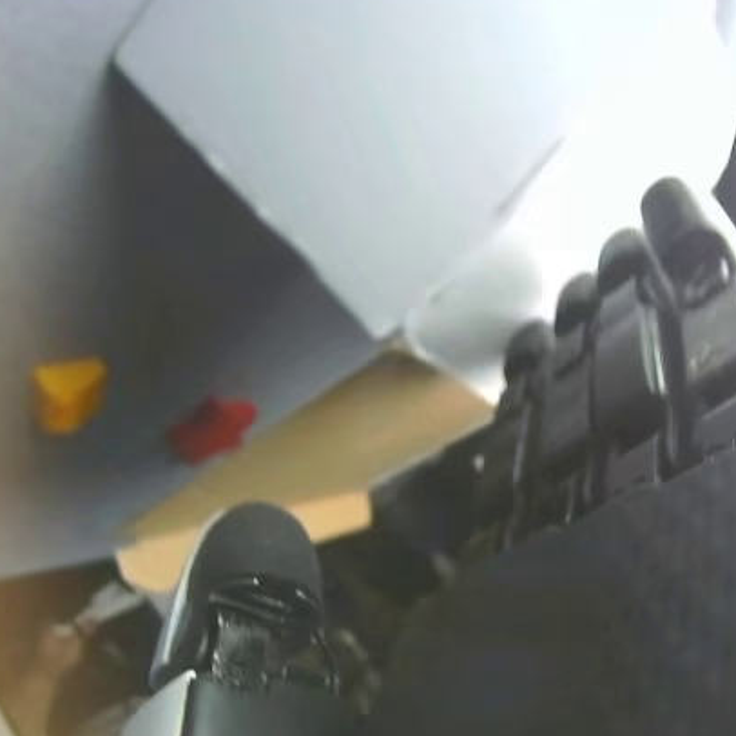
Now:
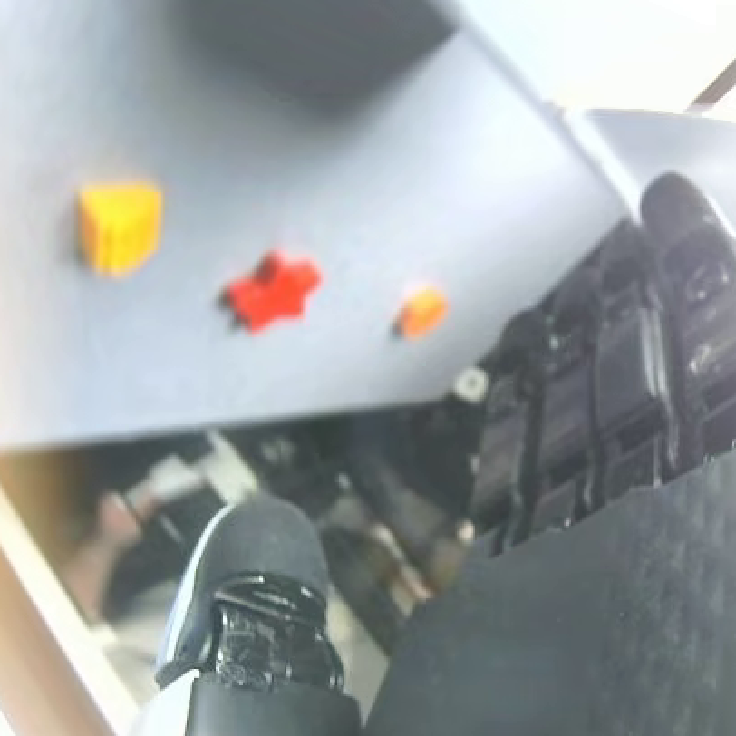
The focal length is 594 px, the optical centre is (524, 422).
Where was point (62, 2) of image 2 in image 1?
[23, 239]
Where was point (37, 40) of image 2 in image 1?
[1, 267]
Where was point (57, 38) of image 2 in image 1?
[18, 264]
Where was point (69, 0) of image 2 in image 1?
[29, 238]
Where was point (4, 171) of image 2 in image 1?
out of view
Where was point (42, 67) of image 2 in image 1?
[5, 286]
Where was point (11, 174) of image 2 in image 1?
out of view
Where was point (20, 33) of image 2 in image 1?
out of view
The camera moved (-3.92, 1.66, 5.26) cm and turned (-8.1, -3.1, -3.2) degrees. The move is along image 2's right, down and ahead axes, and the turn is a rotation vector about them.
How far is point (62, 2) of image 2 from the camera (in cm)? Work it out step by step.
Match in image 1: (23, 239)
Lens distortion: too large to triangulate
Depth ≈ 19.5 cm
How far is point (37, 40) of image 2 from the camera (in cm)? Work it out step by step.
Match in image 1: (1, 267)
Lens distortion: too large to triangulate
Depth ≈ 19.9 cm
